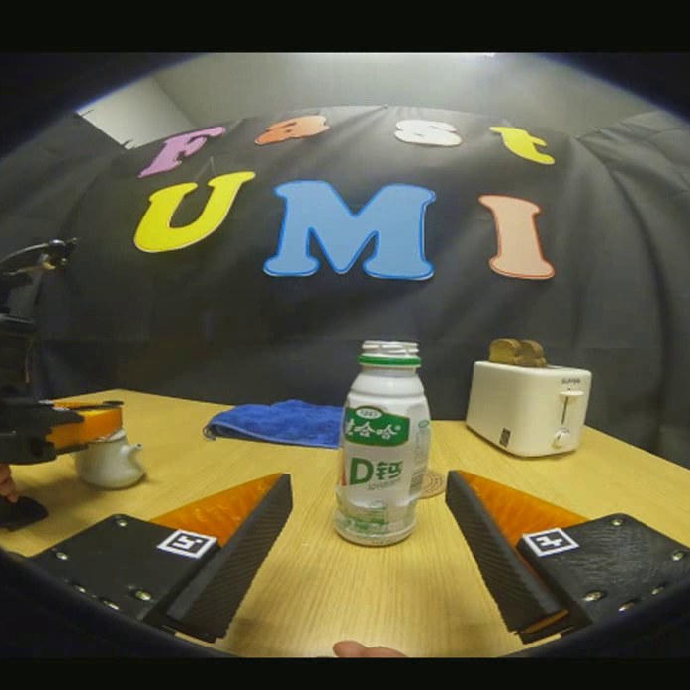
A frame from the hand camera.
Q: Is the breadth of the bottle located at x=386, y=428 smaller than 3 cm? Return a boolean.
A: false
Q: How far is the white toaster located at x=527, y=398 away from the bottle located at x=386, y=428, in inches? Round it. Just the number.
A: 12
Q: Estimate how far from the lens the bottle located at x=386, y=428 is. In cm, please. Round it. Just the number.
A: 18
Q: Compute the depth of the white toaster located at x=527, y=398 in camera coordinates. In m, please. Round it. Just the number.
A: 0.37
